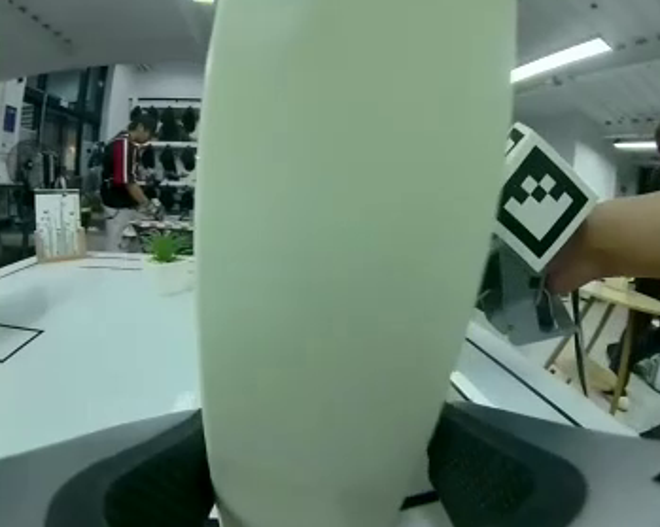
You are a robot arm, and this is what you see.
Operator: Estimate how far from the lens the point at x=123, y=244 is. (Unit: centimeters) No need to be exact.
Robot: 219 centimeters
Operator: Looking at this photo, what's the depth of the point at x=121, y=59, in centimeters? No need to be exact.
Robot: 275 centimeters
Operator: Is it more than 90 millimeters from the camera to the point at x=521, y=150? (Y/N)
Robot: Y
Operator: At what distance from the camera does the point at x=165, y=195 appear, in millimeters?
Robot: 2798 millimeters
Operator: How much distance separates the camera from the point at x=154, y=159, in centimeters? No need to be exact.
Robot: 265 centimeters
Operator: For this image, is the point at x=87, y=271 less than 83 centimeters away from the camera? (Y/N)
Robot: Y
